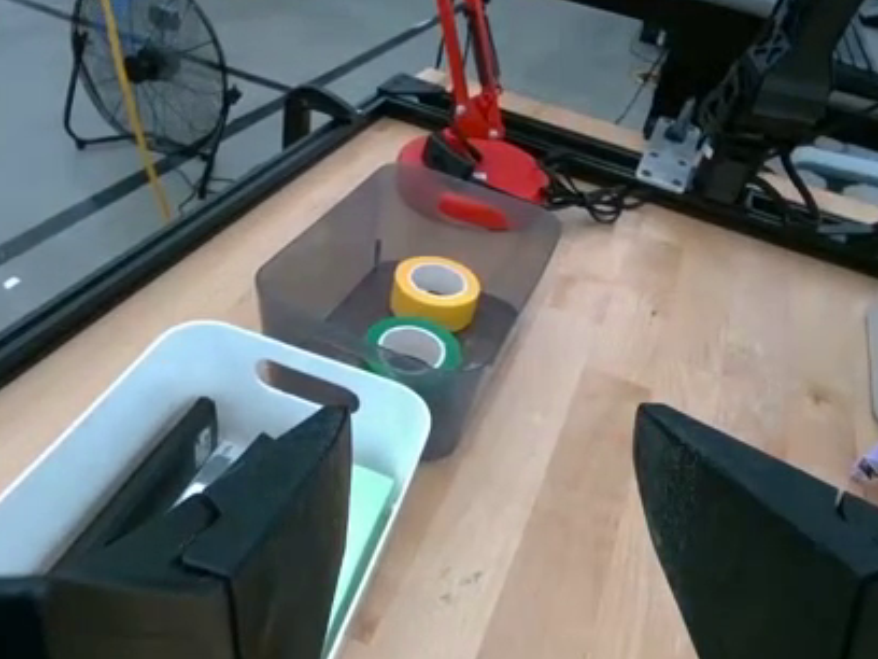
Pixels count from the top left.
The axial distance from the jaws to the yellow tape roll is 37 cm.
